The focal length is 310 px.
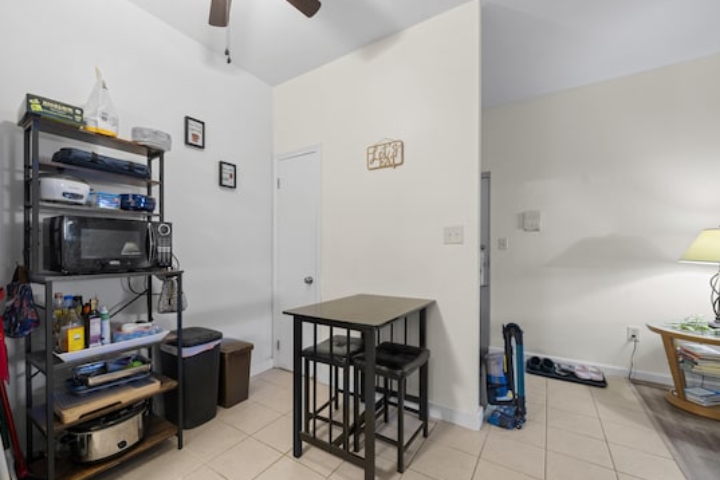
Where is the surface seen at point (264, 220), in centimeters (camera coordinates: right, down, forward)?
(-94, -19, 299)

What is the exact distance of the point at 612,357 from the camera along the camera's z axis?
3.03 meters

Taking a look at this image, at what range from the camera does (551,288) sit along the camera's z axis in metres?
3.29

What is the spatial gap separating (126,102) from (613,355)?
4.48 meters

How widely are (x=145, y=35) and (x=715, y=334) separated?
14.7 feet

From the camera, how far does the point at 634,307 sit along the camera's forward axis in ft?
9.67

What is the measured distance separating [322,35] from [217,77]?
941 millimetres

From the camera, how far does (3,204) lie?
1488 millimetres

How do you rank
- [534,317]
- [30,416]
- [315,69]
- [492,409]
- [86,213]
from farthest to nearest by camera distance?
1. [534,317]
2. [315,69]
3. [492,409]
4. [86,213]
5. [30,416]

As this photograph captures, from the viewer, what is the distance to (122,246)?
5.14 feet

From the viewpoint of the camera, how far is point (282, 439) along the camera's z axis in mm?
1903

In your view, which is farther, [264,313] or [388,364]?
[264,313]

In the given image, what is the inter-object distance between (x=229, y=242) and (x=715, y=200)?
13.1ft

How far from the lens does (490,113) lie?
3670mm

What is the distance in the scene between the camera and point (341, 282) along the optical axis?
266 cm

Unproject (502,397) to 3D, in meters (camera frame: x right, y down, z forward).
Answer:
(0.99, 1.11, 2.24)

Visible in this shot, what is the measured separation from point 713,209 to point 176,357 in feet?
13.9

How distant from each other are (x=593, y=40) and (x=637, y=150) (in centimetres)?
109

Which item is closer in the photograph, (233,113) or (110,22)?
(110,22)

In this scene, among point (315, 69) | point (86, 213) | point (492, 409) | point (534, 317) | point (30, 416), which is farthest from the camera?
point (534, 317)

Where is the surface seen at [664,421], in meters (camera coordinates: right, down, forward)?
(2.07, 1.24, 2.25)

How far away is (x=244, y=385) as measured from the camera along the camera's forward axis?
236 centimetres

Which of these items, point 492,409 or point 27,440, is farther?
point 492,409
